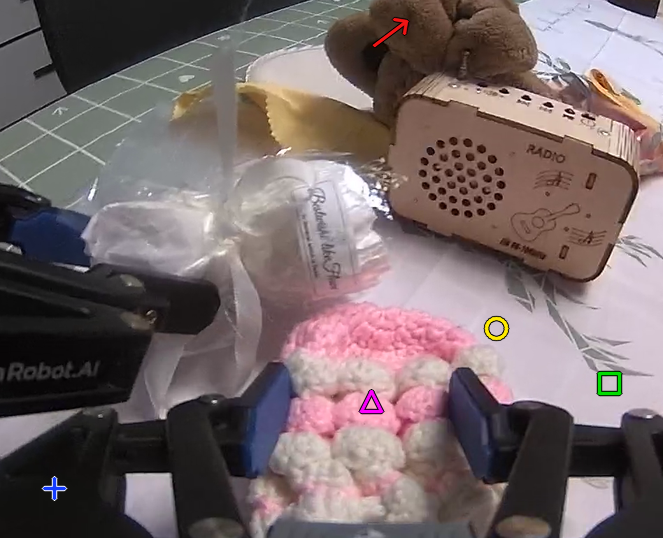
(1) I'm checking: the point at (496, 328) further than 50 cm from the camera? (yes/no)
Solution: No.
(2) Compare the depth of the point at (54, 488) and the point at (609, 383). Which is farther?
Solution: The point at (609, 383).
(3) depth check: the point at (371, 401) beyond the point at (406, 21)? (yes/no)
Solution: No.
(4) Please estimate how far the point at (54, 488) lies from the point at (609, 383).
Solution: Roughly 20.5 cm.
